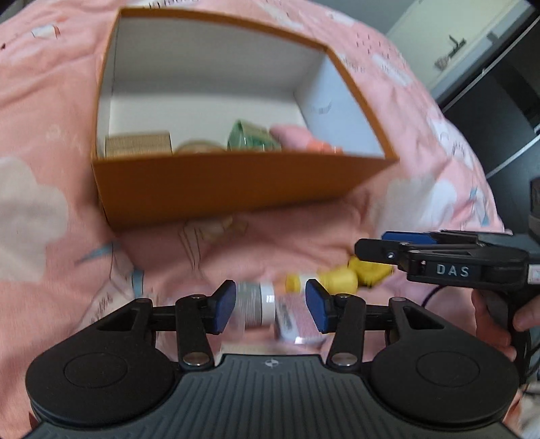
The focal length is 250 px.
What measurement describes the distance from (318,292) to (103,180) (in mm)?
138

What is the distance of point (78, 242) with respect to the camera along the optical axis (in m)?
0.137

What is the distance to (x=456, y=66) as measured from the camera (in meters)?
1.354

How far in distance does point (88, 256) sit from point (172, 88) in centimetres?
24.9

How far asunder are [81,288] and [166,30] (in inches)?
11.01

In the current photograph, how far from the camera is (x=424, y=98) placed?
0.785 m

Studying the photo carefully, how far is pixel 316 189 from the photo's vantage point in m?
0.271

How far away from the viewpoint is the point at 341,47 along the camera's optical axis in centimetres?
66.7

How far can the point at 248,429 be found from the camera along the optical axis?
1.53 inches

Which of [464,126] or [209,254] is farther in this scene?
[464,126]

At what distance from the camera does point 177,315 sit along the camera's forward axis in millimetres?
83

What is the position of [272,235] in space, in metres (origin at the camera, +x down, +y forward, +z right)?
(0.011, 0.275, 0.002)

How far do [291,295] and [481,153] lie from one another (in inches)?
84.33

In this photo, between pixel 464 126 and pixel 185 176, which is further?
pixel 464 126

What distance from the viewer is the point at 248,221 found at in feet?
0.889

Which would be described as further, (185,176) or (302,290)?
(302,290)

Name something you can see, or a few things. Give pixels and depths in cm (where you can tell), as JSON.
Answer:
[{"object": "pink cloud-print bedspread", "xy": [51, 111]}, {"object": "orange cap", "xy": [322, 147]}, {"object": "green package", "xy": [253, 139], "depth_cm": 24.3}, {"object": "round gold-coloured lid", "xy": [199, 148]}, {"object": "flat pink-and-white packet", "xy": [297, 321], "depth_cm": 21.4}, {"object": "tan ribbed block", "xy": [137, 144], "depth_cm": 17.7}]

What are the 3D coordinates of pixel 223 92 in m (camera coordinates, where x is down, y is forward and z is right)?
(-0.192, 0.322, -0.068)
